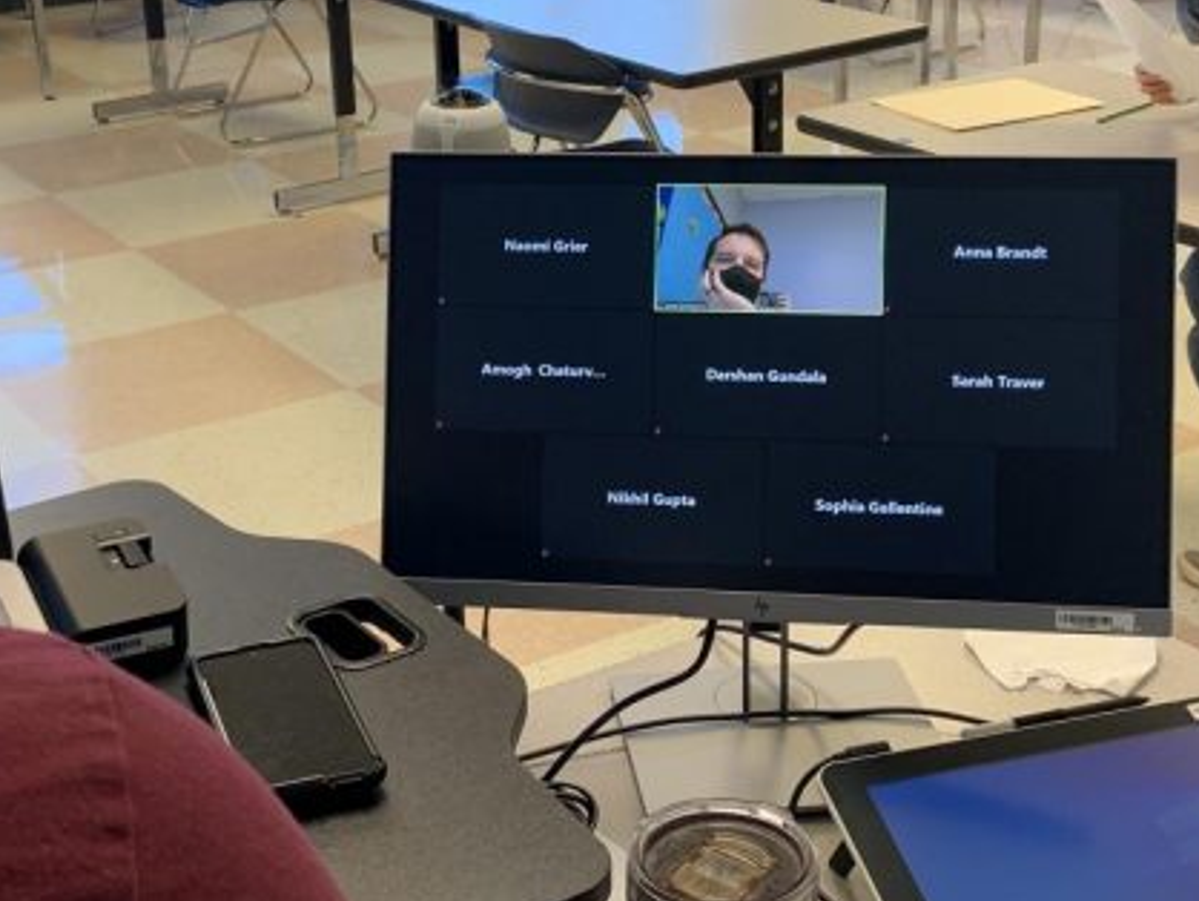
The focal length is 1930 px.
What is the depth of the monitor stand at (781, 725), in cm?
149.9
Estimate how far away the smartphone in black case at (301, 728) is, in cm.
128.7
